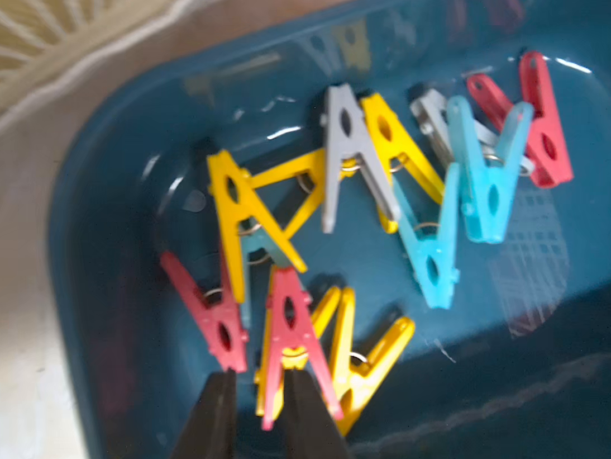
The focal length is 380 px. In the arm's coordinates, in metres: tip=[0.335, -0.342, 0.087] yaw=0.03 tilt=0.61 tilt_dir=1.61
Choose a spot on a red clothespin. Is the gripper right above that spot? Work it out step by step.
Red clothespin: at (288, 339)
Where the gripper would land: (255, 328)
Error right in the image ≈ 0.013 m
Error up in the image ≈ 0.000 m
Image right, in the arm's axes = (cos(yaw), sin(yaw)) = (cos(0.03), sin(0.03)) = (1.000, 0.030)
Image up, in the arm's axes = (-sin(yaw), cos(yaw)) = (-0.030, 1.000)
Move = error right × image right + error up × image up = 0.013 × (1.000, 0.030) + 0.000 × (-0.030, 1.000) = (0.013, 0.000) m
Goal = tip + move = (0.335, -0.342) + (0.013, 0.000) = (0.348, -0.342) m
Length of the move = √(0.013² + 0.000²) = 0.013 m
Lined up (within 0.02 m)? 0.013 < 0.02, so yes
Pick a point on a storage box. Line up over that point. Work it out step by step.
Storage box: at (583, 368)
Where the gripper would land: (255, 328)
Error right in the image ≈ 0.142 m
Error up in the image ≈ -0.016 m
Image right, in the arm's axes = (cos(yaw), sin(yaw)) = (cos(0.03), sin(0.03)) = (1.000, 0.030)
Image up, in the arm's axes = (-sin(yaw), cos(yaw)) = (-0.030, 1.000)
Move = error right × image right + error up × image up = 0.142 × (1.000, 0.030) + (-0.016) × (-0.030, 1.000) = (0.142, -0.012) m
Goal = tip + move = (0.335, -0.342) + (0.142, -0.012) = (0.477, -0.354) m
Length of the move = √(0.142² + (-0.012)²) = 0.143 m
Lined up before the move (within 0.02 m)? 0.143 ≥ 0.02, so no
